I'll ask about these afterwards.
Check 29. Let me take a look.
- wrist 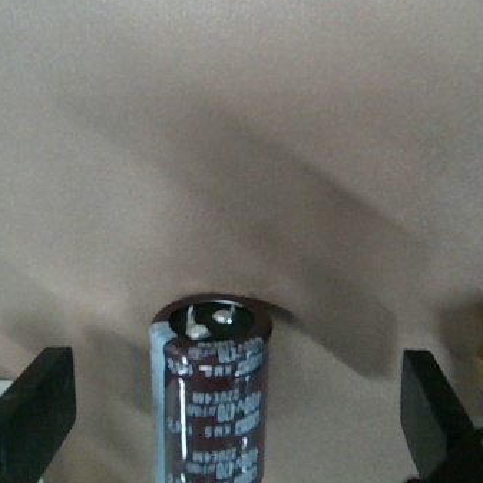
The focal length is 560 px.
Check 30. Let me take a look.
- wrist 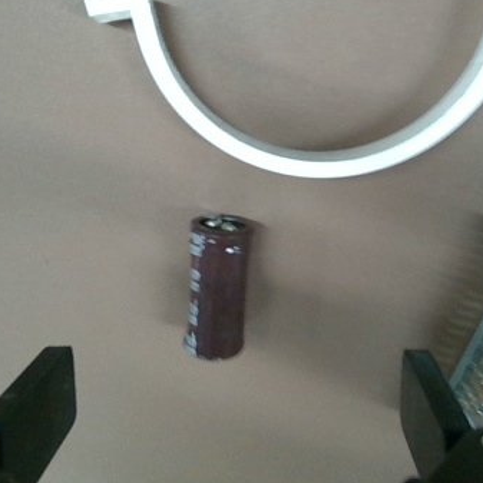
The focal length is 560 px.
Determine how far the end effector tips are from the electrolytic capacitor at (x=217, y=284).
8.4 cm away.
